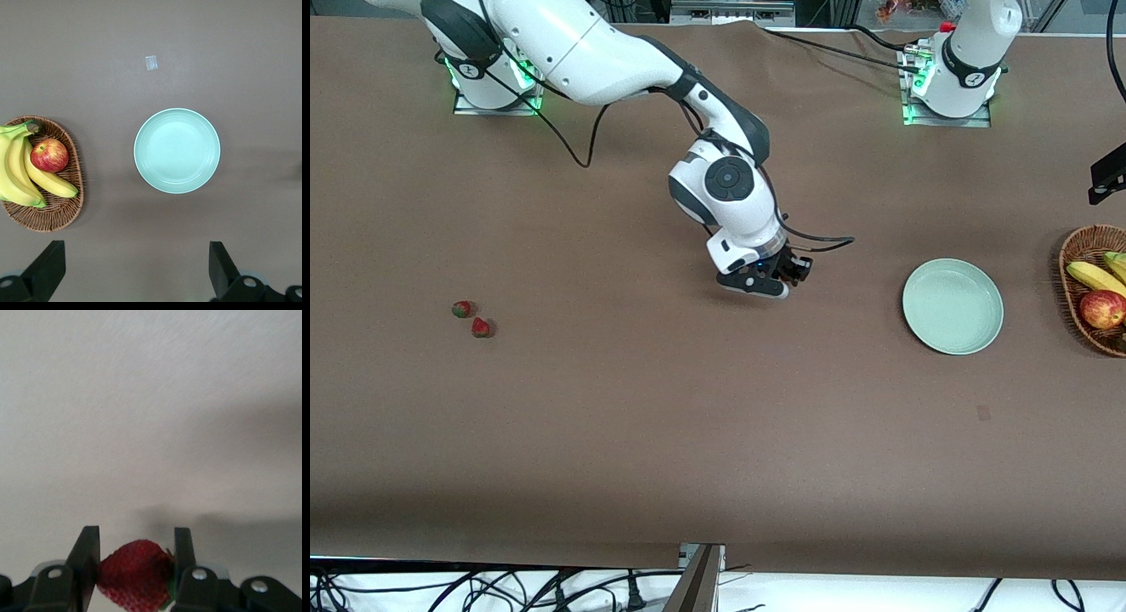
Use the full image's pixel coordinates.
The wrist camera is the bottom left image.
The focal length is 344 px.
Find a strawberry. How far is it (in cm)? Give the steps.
Position in the image: (136, 577)
Opposite edges: (120, 606), (160, 546)
Span in pixels = sqrt((160 - 120)^2 + (606 - 546)^2) = 72 px
Actual span ≈ 2.9 cm
Distance = focal length * actual span / span in pixels = 344 * 2.9 / 72 = 13.9 cm
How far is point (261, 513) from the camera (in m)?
0.169
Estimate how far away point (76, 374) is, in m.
0.192
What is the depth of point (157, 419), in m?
0.180
